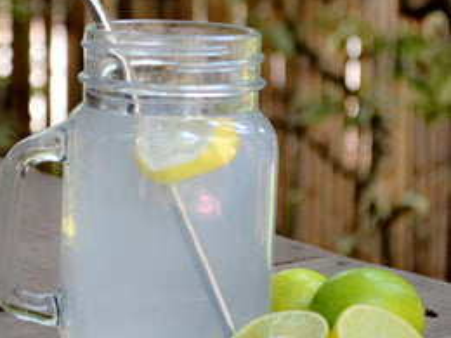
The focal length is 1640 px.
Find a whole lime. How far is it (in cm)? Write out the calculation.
Location: (368, 293)
Opposite edges: (318, 290), (420, 300)
Size in pixels = sqrt((420 - 318)^2 + (300 - 290)^2) = 102 px
Real size: about 3.9 cm
Distance = focal length * real size / size in pixels = 1640 * 3.9 / 102 = 62.7 cm
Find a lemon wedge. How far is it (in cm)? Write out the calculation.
Location: (183, 146)
Opposite edges: (134, 153), (236, 141)
Size in pixels = sqrt((236 - 134)^2 + (153 - 141)^2) = 103 px
Real size: about 3.8 cm
Distance = focal length * real size / size in pixels = 1640 * 3.8 / 103 = 60.5 cm
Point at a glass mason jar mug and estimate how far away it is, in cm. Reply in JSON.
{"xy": [155, 205], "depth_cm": 59.4}
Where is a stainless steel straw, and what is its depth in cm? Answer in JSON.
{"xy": [104, 23], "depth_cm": 62.0}
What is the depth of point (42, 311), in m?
0.630
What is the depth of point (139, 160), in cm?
59.6
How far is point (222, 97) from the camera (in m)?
0.611
